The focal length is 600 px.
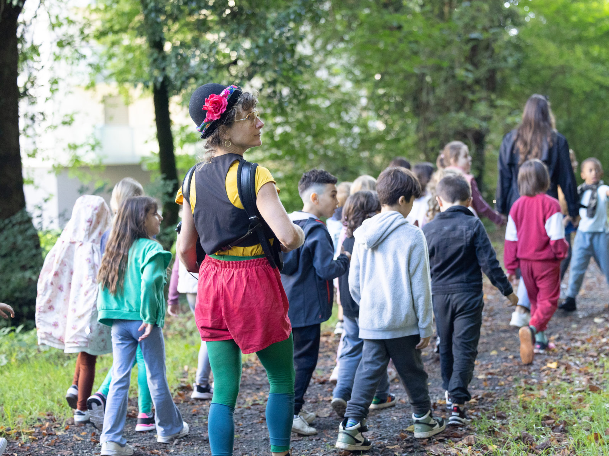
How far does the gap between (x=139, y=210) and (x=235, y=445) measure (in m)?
1.70

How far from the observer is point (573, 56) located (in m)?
14.7

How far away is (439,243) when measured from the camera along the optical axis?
4.33 metres

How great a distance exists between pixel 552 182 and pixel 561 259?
1140 mm

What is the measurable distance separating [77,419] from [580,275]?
218 inches

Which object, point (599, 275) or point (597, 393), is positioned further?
point (599, 275)

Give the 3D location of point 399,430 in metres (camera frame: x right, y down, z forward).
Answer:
(0.65, 1.39, 4.11)

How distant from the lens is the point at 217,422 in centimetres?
293

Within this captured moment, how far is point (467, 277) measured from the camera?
14.0ft

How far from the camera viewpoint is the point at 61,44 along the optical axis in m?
10.2

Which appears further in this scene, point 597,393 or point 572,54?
point 572,54

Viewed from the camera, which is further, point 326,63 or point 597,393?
point 326,63

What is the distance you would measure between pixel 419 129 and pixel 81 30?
24.5 feet

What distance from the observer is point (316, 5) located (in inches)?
417

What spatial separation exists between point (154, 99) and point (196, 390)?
7666 mm

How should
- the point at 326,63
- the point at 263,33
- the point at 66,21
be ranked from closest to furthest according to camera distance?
the point at 263,33 → the point at 66,21 → the point at 326,63

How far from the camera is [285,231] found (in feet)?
9.07

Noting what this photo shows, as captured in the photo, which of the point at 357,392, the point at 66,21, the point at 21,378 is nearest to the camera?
the point at 357,392

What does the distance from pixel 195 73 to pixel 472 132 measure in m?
7.04

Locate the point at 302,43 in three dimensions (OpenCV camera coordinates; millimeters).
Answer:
(-38, -3372, 10957)

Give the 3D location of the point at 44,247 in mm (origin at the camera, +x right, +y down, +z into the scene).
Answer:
(-3569, 272, 8339)

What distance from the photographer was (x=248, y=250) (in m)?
2.93

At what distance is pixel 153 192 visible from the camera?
9663mm
